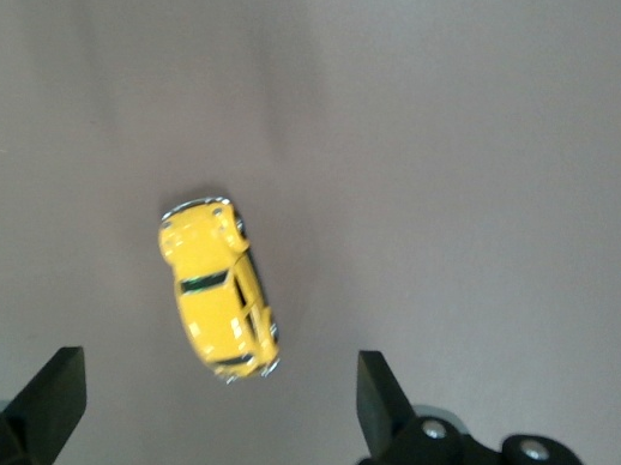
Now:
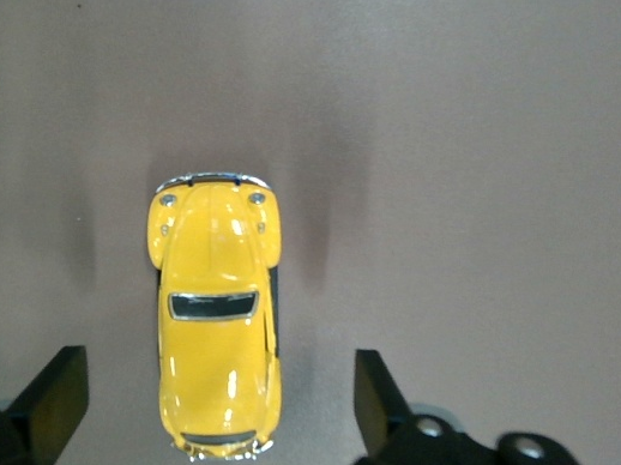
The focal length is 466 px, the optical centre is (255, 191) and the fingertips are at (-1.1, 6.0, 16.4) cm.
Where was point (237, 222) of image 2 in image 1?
[208, 229]
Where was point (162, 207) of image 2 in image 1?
[166, 230]
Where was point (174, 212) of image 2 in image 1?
[172, 231]
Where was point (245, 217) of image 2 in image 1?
[211, 225]
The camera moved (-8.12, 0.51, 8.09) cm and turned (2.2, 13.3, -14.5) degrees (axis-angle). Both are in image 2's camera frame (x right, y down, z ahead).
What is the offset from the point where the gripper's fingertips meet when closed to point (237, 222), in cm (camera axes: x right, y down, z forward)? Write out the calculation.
Same point in image 1: (208, 229)
Lens distortion: small
Corrected for the turn = (208, 229) rotated by (-2.2, -13.3, 14.5) degrees = (84, 222)
Shift in x = 84 - 237 = -153 px
Pixels from centre = 84 - 255 = -171 px
Depth = (focal length * move right - pixels from centre * move ahead) / shift = (466 * (-8.12) - (-171) * 8.09) / (-153) = (-3783.92 - (-1383.39)) / (-153) = -2400.53 / (-153) = 15.7 cm
Right of the camera = (x - centre x) * depth / focal length = (237 - 255) * 15.7 / 466 = -0.6 cm
Down from the camera = (y - centre y) * depth / focal length = (222 - 191) * 15.7 / 466 = 1.0 cm
Offset = (right, down, depth) - fingertips = (-0.6, 1.0, 15.7) - (-1.1, 6.0, 16.4) = (0.5, -5.0, -0.7) cm
Between the fingers? no
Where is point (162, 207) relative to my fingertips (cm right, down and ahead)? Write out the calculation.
Same point in image 1: (166, 230)
Lens distortion: small
Corrected for the turn = (166, 230) rotated by (-2.2, -13.3, 14.5) degrees = (37, 212)
Shift in x = 37 - 162 = -125 px
Pixels from centre = 37 - 255 = -218 px
Depth = (focal length * move right - pixels from centre * move ahead) / shift = (466 * (-8.12) - (-218) * 8.09) / (-125) = (-3783.92 - (-1763.62)) / (-125) = -2020.3 / (-125) = 16.2 cm
Right of the camera = (x - centre x) * depth / focal length = (162 - 255) * 16.2 / 466 = -3.2 cm
Down from the camera = (y - centre y) * depth / focal length = (207 - 191) * 16.2 / 466 = 0.6 cm
Offset = (right, down, depth) - fingertips = (-3.2, 0.6, 16.2) - (-1.1, 6.0, 16.4) = (-2.1, -5.4, -0.2) cm
Between the fingers? no
